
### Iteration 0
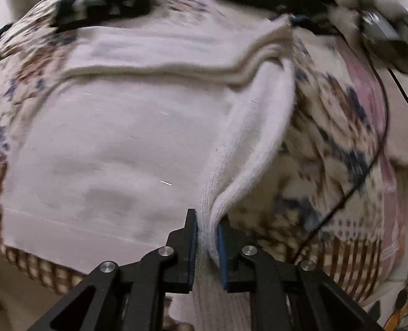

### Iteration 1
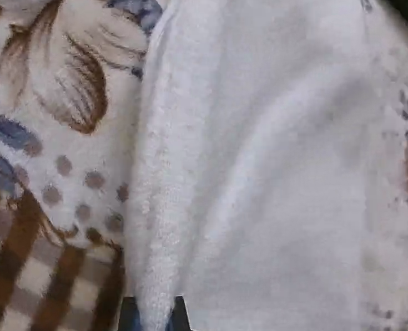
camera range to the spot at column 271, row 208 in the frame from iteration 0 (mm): 259
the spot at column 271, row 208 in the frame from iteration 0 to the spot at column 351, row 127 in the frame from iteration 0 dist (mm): 302
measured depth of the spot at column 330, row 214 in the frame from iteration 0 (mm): 269
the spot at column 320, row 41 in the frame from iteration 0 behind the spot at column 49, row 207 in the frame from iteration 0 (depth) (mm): 294
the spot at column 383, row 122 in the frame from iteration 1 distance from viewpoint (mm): 422
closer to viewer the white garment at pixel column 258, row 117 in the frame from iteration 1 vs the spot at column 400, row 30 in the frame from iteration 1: white garment at pixel column 258, row 117 in the frame from iteration 1
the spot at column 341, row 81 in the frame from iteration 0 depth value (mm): 389
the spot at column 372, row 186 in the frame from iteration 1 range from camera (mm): 370
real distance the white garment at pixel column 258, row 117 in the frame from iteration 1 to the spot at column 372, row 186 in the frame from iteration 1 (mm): 240
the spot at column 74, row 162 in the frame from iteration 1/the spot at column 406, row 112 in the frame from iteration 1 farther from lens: spot at column 406, row 112 in the frame from iteration 1
